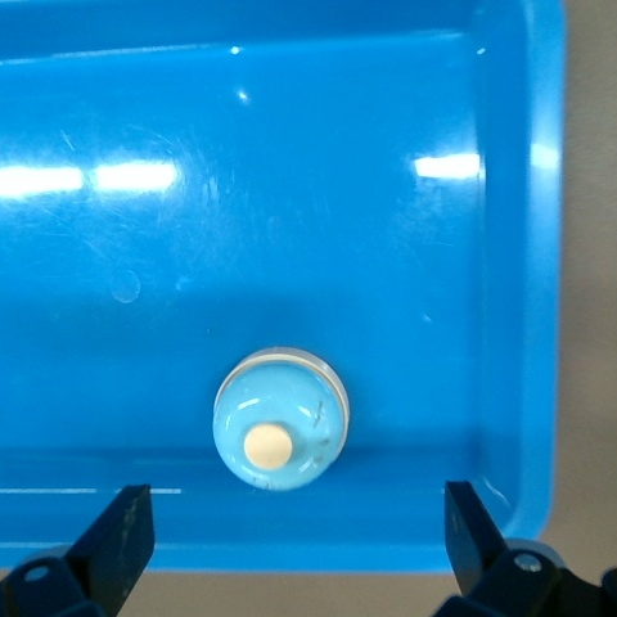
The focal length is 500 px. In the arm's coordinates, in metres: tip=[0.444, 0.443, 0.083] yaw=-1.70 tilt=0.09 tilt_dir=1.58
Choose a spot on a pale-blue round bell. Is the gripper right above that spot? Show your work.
Pale-blue round bell: at (280, 418)
Spot straight below the gripper: (314, 434)
Gap right in the picture ≈ -0.014 m
Gap up in the picture ≈ 0.007 m
Picture right, in the arm's axes = (cos(yaw), sin(yaw)) = (cos(-1.70), sin(-1.70)) = (-0.129, -0.992)
Picture up, in the arm's axes = (-sin(yaw), cos(yaw)) = (0.992, -0.129)
Move = gap right × picture right + gap up × picture up = -0.014 × (-0.129, -0.992) + 0.007 × (0.992, -0.129) = (0.009, 0.013) m
Goal = tip + move = (0.444, 0.443) + (0.009, 0.013) = (0.453, 0.456) m
Length of the move = √(0.009² + 0.013²) = 0.016 m
Lined up (within 0.02 m)? 0.016 < 0.02, so yes
